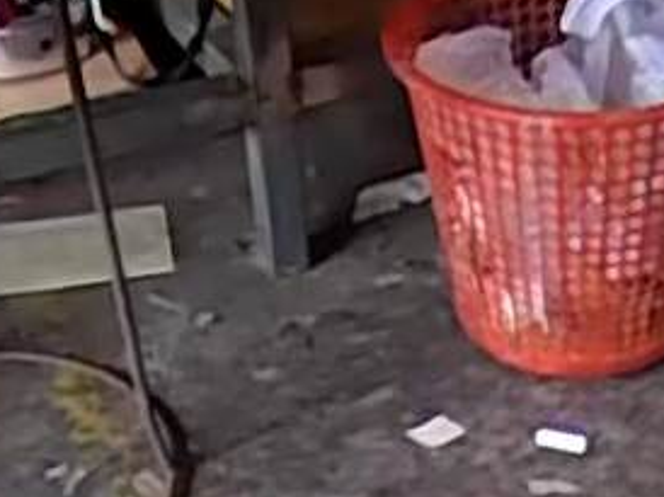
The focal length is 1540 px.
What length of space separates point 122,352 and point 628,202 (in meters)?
0.427

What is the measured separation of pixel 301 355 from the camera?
1221 millimetres

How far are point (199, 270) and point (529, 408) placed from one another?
0.337 meters

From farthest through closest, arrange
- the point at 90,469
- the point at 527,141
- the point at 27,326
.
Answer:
the point at 27,326 → the point at 90,469 → the point at 527,141

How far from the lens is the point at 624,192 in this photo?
1032 millimetres

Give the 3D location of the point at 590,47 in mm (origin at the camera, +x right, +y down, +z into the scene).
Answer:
(188, -147, 1123)

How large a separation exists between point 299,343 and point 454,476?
0.200 metres

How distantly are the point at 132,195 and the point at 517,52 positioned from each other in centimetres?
42.5

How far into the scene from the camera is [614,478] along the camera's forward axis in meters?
1.078

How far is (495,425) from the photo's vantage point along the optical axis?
1.127m

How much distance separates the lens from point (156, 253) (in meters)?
1.355

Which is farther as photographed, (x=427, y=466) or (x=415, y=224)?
(x=415, y=224)

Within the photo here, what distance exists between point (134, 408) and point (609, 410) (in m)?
0.350

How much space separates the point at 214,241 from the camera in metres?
1.377

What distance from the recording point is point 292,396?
117.6 cm

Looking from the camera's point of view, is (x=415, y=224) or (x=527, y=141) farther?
(x=415, y=224)

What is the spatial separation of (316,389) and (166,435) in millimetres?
124

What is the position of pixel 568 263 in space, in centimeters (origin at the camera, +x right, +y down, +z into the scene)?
(16.4, 1.0, 107.9)

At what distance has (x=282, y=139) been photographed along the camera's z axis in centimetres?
124.3

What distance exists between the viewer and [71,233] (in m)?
1.367

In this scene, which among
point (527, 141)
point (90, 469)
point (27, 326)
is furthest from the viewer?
point (27, 326)

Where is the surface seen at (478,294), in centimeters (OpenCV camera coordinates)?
(10.9, 3.4, 116.2)

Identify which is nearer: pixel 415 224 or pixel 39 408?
pixel 39 408
